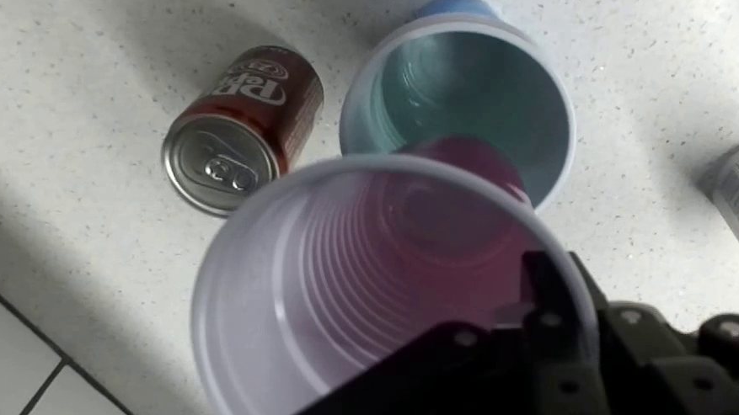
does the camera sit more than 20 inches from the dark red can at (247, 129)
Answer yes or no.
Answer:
No.
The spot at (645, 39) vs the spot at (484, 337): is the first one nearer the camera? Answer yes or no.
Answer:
No.
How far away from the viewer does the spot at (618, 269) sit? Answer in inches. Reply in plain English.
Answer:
16 inches, roughly.
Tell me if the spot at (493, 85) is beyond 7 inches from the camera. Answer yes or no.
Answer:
Yes.
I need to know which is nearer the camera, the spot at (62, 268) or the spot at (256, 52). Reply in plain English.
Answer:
It looks like the spot at (256, 52) is nearer.
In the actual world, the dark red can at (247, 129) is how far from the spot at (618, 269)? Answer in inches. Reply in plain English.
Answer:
Estimated: 11 inches.
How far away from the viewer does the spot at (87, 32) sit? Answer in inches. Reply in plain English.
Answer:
I'd say 15 inches.
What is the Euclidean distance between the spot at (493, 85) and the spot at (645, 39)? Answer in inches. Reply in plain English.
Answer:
It comes to 4 inches.
